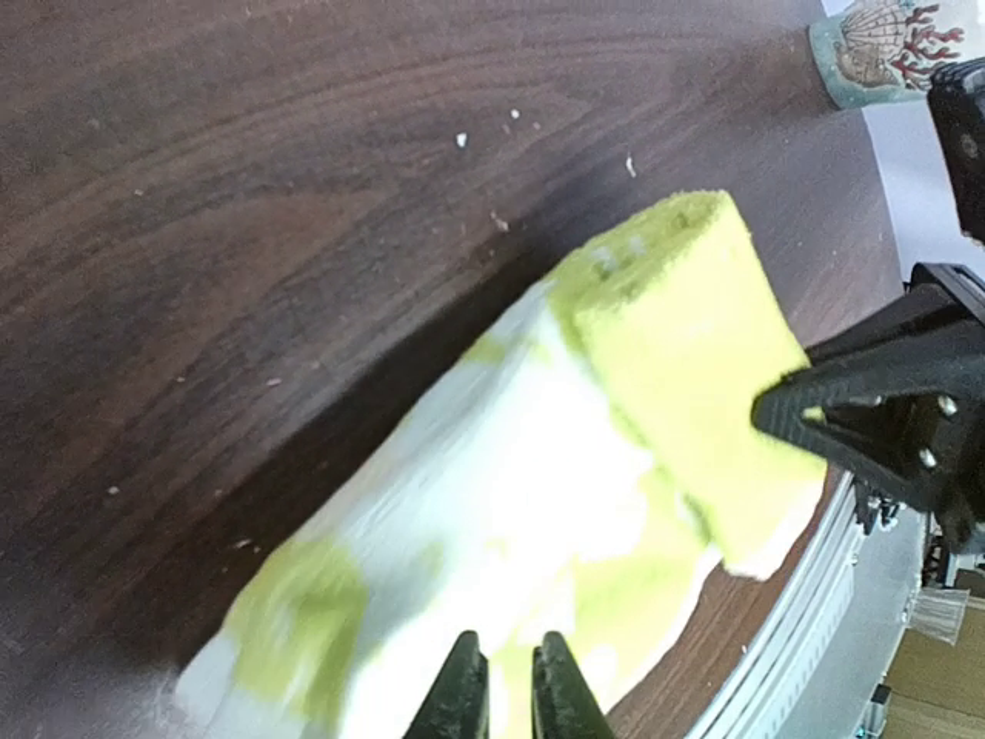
Query: If the left half of the photo were blacked out, could you still see the cup?
Result: Yes.
Query: Does the right half of the photo contain less or more of the cup than the left half?
Result: More.
